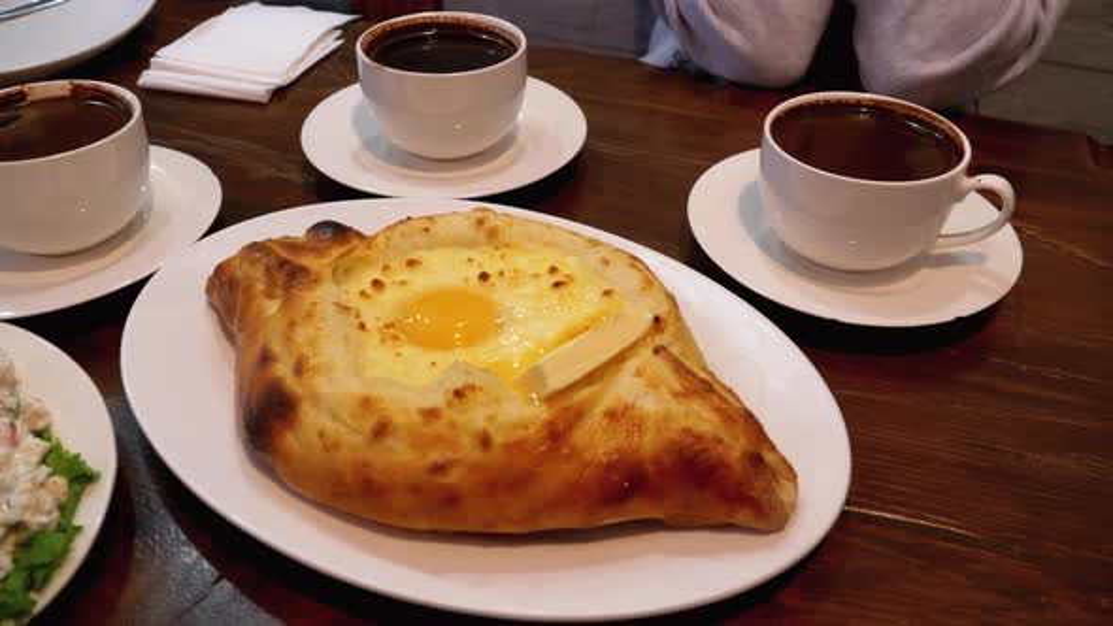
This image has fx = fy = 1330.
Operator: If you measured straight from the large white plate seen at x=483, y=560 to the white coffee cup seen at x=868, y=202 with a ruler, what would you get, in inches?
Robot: I'd say 9.8 inches.
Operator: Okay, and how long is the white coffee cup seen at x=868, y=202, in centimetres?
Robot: My estimate is 11.6 centimetres.
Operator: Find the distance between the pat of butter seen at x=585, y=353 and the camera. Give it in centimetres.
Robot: 50.0 centimetres from the camera.
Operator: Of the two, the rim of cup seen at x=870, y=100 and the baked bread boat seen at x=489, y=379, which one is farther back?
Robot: The rim of cup, it's more distant.
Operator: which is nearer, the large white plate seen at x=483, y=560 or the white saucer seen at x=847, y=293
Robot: Should be the large white plate.
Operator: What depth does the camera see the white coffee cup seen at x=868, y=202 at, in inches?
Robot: Maybe 23.5 inches.
